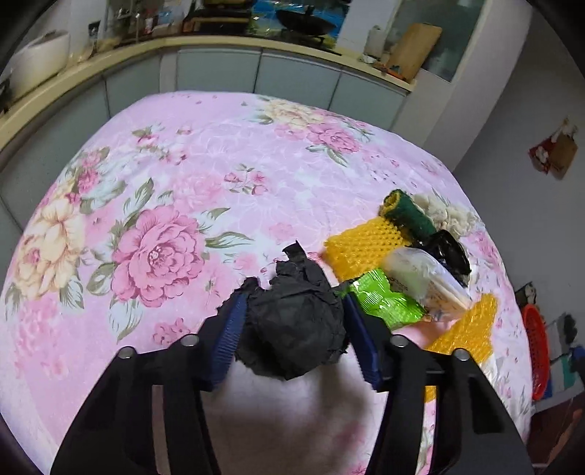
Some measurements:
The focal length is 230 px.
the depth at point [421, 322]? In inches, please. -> 6.1 in
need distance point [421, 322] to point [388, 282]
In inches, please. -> 2.5 in
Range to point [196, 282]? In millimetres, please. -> 138 mm
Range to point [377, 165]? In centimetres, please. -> 28.1 cm
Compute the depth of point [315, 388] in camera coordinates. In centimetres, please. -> 11.5 cm
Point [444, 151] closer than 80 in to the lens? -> Yes
